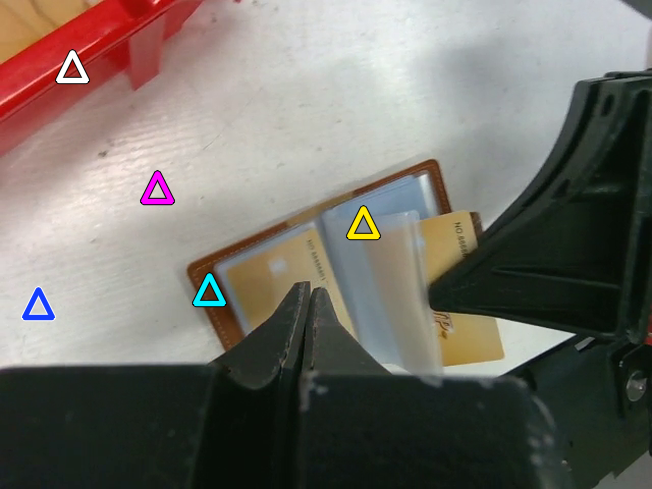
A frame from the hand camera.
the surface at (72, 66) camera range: 4.5 inches.
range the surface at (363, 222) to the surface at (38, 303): 6.2 inches.
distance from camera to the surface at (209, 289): 8.2 inches.
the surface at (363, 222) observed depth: 8.3 inches.
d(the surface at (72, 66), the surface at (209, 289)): 4.7 inches.
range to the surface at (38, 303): 7.1 inches.
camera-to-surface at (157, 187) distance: 7.6 inches.
